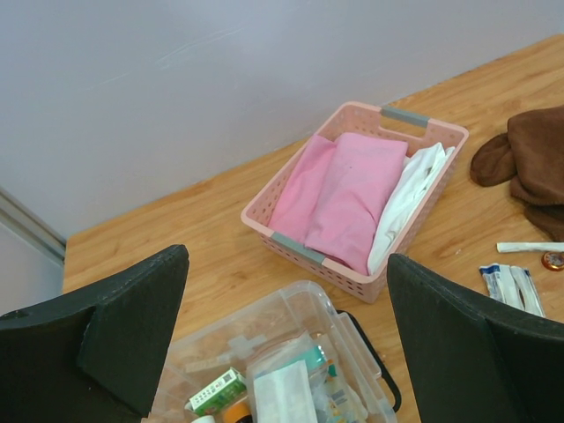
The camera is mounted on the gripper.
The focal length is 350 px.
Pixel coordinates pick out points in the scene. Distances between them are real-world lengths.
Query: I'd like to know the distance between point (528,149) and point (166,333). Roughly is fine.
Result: About 0.58 m.
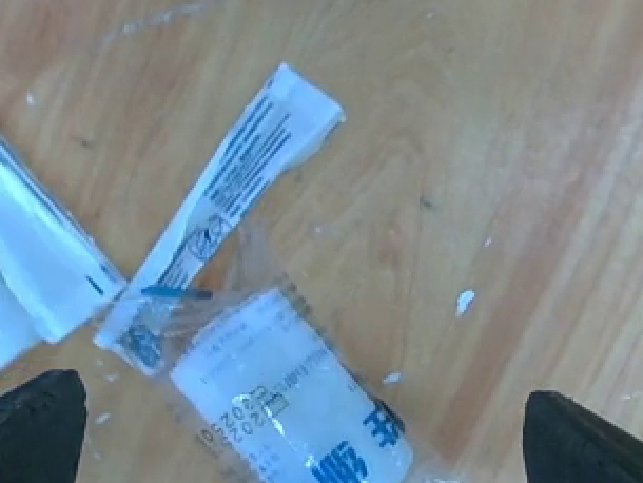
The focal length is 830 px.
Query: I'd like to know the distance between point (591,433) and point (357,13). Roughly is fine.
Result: About 0.13 m.
